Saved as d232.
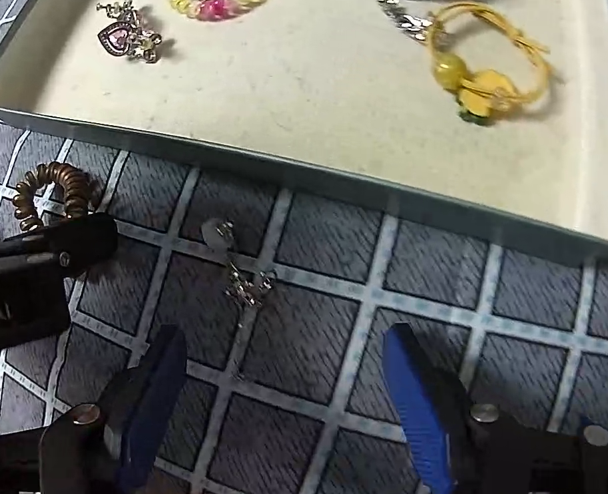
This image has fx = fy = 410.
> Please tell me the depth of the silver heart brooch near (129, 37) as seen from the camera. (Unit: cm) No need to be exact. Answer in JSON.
{"estimate_cm": 17}
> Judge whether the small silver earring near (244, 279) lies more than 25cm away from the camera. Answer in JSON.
{"estimate": false}
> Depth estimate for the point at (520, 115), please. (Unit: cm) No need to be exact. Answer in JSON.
{"estimate_cm": 14}
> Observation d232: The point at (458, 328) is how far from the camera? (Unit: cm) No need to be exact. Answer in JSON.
{"estimate_cm": 13}
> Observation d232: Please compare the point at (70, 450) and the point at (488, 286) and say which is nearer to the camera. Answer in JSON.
{"estimate": "point at (70, 450)"}
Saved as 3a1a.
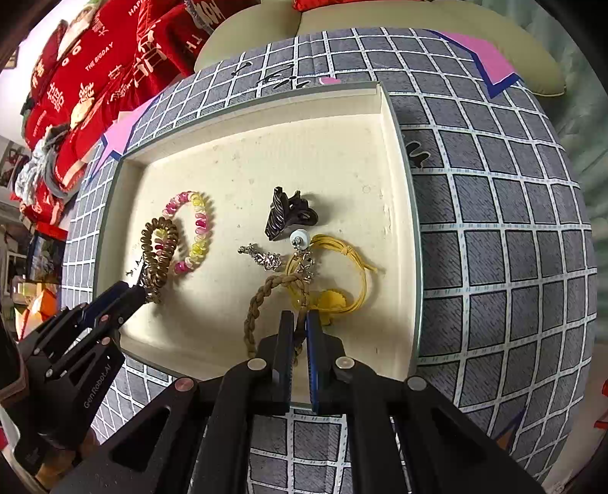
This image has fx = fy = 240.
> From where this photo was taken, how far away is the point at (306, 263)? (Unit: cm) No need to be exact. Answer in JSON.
{"estimate_cm": 15}
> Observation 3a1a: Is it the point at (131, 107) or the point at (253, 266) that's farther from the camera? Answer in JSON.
{"estimate": "point at (131, 107)"}
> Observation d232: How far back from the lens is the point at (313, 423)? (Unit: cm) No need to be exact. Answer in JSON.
{"estimate_cm": 13}
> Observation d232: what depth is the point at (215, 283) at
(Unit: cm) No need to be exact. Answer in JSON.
{"estimate_cm": 15}
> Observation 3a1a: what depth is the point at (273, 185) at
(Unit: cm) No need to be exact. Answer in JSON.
{"estimate_cm": 17}
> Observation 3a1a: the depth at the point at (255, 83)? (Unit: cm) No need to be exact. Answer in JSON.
{"estimate_cm": 21}
